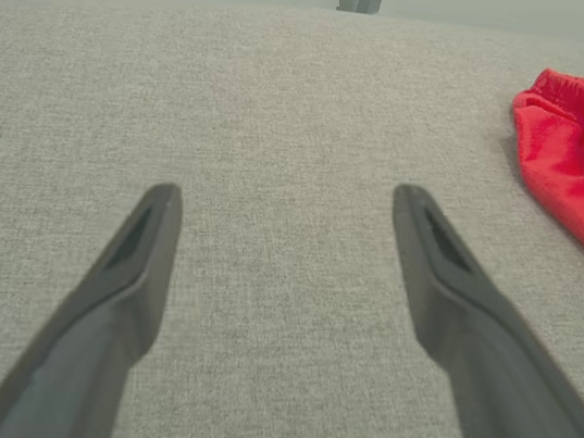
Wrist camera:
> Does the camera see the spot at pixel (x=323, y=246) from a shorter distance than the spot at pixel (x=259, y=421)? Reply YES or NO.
NO
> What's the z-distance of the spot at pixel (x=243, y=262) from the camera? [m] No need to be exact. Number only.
0.22
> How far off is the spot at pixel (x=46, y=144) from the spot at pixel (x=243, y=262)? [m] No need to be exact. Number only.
0.11
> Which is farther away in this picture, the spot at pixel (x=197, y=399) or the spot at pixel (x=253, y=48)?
spot at pixel (x=253, y=48)
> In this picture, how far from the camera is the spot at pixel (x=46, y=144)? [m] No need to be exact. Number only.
0.24
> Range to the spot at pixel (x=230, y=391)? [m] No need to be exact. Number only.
0.18
